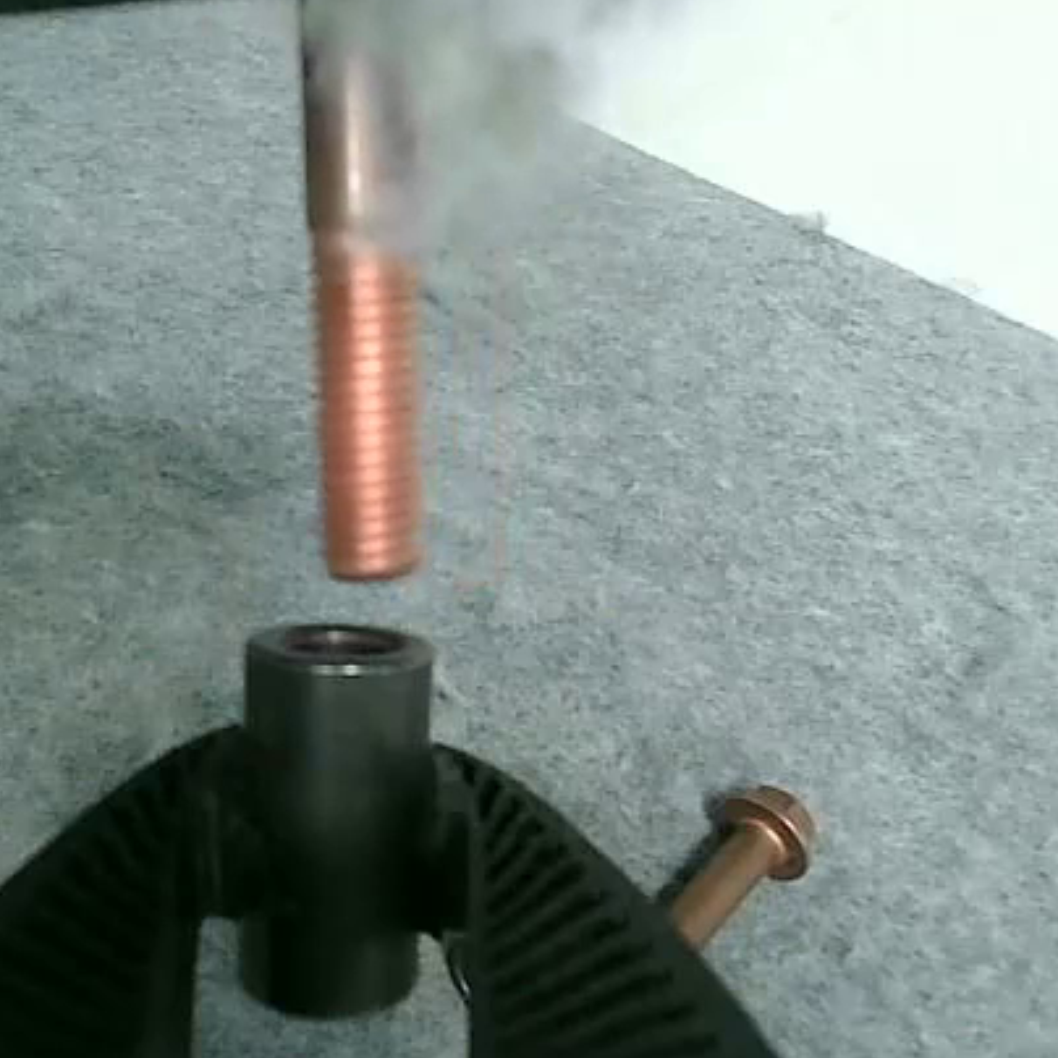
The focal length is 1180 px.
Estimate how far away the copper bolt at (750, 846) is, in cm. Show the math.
Actual size ~ 3.1 cm
Opposite edges: (676, 899), (804, 808)
Size in the image = sqrt((804 - 676)**2 + (899 - 808)**2) = 157 px
Depth = focal length * actual size / size in the image = 1180 * 3.1 / 157 = 23.3 cm
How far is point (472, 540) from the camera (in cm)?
29.3
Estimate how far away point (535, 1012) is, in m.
0.087
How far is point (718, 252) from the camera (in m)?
0.426
